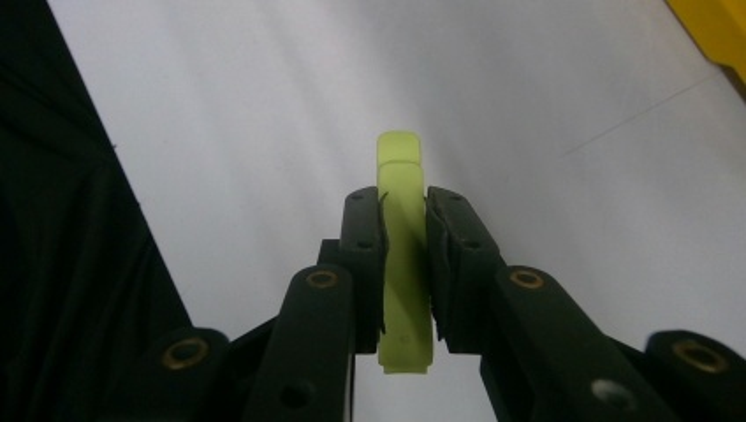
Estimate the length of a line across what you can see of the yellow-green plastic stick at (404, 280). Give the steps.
Physical span: about 7.2 cm
Opposite edges: (403, 132), (405, 371)
Span in the image = sqrt((405 - 403)^2 + (371 - 132)^2) = 239 px
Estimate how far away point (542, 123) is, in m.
0.198
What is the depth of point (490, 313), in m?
0.074
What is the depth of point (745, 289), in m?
0.183
